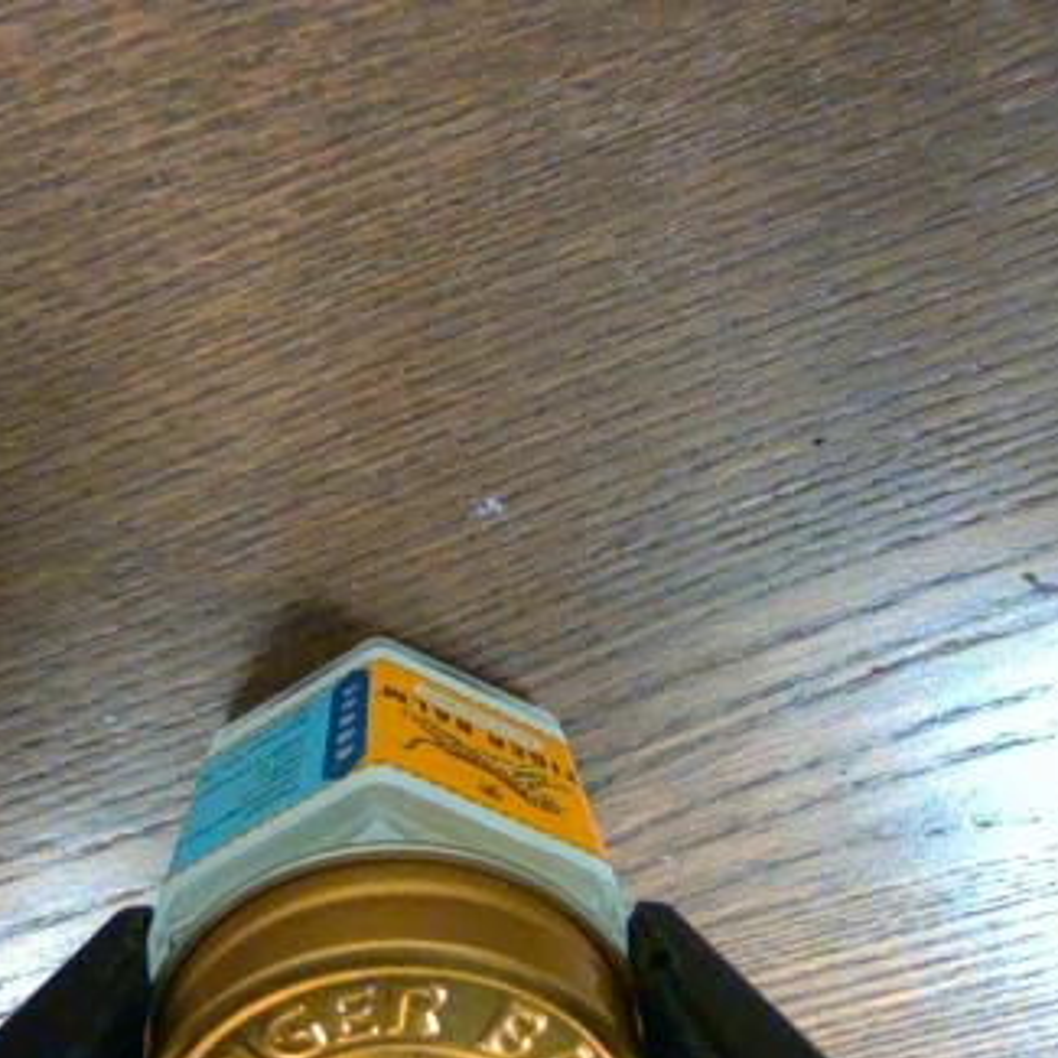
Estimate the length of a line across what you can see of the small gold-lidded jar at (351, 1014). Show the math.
Actual size ≈ 3.6 cm
Opposite edges: (161, 1014), (629, 1014)
Size in the image = 629 - 161 = 468 px
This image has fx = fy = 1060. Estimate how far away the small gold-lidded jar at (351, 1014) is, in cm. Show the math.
Distance from the camera = focal length × actual size / size in the image = 1060 × 3.6 / 468 = 8.2 cm
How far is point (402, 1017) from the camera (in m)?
0.08
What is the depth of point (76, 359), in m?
0.11
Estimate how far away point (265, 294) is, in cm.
11.0
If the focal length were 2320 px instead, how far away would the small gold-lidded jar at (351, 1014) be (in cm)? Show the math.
Distance from the camera = focal length × actual size / size in the image = 2320 × 3.6 / 468 = 17.8 cm
